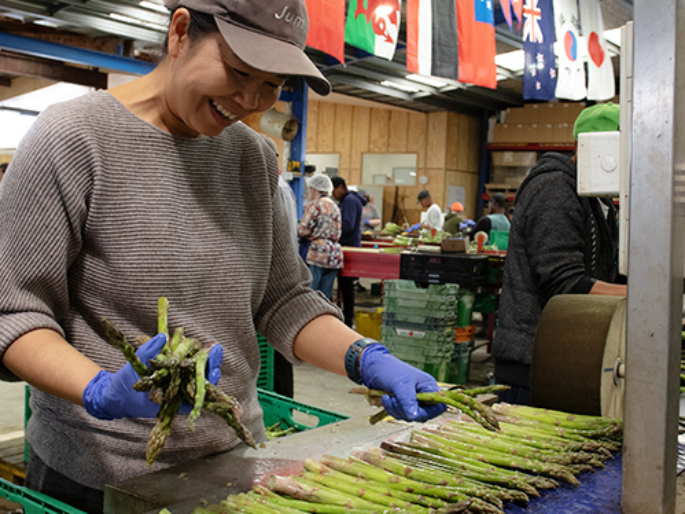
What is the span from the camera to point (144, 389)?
1.24m

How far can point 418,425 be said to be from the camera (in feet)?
6.55

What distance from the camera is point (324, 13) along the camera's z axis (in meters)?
5.99

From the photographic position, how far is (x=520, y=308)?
10.2 feet

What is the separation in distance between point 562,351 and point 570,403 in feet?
0.52

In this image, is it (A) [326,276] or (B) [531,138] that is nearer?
(A) [326,276]

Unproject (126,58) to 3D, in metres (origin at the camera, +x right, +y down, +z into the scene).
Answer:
(-3.18, -2.92, 10.43)

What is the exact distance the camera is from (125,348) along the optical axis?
4.06 feet

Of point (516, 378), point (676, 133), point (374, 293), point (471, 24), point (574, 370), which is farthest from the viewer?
point (374, 293)

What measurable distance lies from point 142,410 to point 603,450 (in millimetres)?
1190

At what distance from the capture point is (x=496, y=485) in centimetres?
157

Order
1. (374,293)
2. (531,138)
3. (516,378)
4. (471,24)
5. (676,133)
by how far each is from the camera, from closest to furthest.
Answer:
(676,133) < (516,378) < (471,24) < (374,293) < (531,138)

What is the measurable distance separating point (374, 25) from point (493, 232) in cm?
442

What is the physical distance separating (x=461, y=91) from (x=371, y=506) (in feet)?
49.3

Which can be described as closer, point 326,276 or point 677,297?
point 677,297

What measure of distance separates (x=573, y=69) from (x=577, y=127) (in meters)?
6.73

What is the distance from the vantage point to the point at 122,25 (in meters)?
9.99

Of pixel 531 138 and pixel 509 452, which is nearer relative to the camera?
pixel 509 452

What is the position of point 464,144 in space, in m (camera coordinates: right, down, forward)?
(3.05, -2.80, 17.91)

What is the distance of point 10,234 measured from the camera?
1.43 meters

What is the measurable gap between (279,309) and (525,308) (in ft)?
4.86

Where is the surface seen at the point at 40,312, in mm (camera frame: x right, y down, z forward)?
(-604, 111, 1426)

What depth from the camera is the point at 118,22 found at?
9.92 meters
